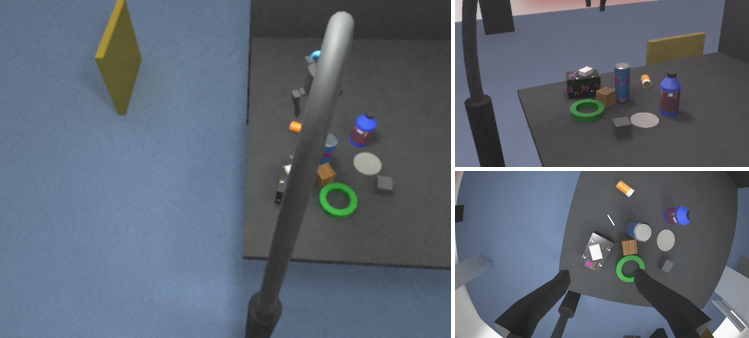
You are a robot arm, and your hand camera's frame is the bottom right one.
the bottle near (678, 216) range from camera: 28 centimetres
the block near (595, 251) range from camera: 33 centimetres
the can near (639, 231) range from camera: 27 centimetres
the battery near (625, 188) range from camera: 33 centimetres
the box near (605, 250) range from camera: 34 centimetres
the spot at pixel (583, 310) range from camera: 127 centimetres
